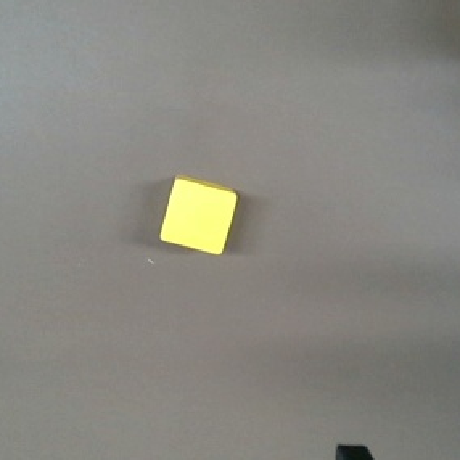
How wide does the hand have to open to take the yellow block?
A: 0.049 m B: 0.104 m
A
Say the depth of the yellow block.
A: 0.238 m B: 0.479 m
B
